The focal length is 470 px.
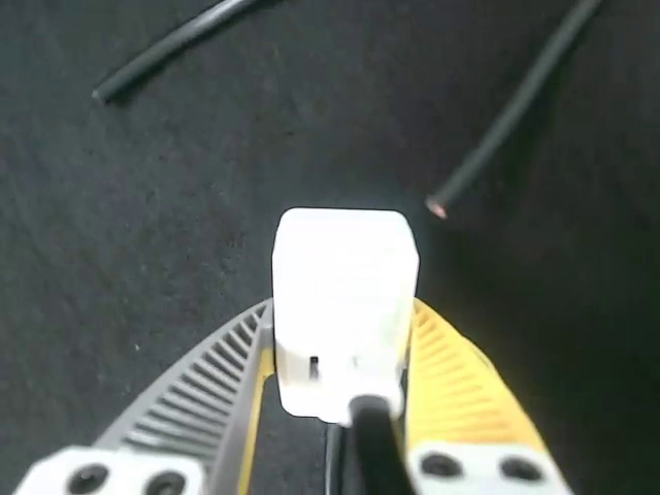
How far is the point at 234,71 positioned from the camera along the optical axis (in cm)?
12.3

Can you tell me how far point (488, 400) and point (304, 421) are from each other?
60 millimetres

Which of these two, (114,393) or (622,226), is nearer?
(622,226)

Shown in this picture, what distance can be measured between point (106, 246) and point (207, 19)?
67 mm

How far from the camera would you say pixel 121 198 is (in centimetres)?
13.0

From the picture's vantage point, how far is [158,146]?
0.127 meters

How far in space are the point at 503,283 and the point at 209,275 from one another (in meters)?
0.078

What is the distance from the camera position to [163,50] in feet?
0.405

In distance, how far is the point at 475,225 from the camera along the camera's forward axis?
0.395 feet

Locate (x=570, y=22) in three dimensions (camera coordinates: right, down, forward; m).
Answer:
(0.060, -0.052, 0.112)

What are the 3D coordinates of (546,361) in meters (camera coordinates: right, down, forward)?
(0.059, 0.031, 0.123)

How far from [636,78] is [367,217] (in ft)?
0.241

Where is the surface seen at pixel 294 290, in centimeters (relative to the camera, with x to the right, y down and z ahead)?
(-0.6, 1.1, 10.7)

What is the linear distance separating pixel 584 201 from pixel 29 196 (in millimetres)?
149

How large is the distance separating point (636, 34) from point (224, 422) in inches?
5.00

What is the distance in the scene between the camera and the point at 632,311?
0.389ft

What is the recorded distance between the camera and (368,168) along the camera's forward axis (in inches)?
4.80

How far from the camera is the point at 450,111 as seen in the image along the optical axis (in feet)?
0.387

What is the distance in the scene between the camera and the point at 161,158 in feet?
0.419
